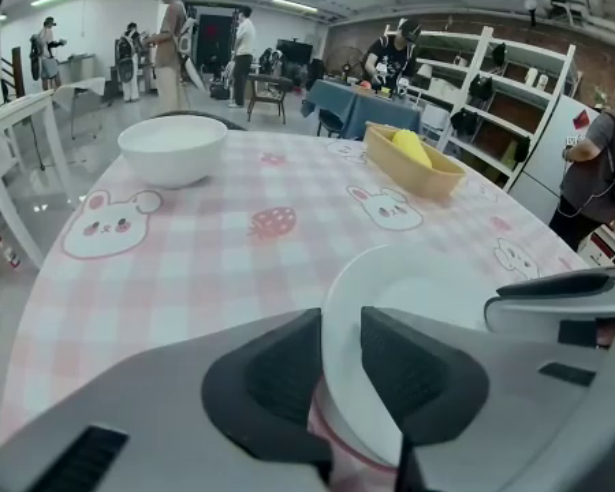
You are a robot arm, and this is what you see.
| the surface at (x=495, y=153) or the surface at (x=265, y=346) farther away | the surface at (x=495, y=153) |
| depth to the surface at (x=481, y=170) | 199.0 cm |
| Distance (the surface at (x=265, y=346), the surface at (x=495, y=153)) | 299.9 cm |
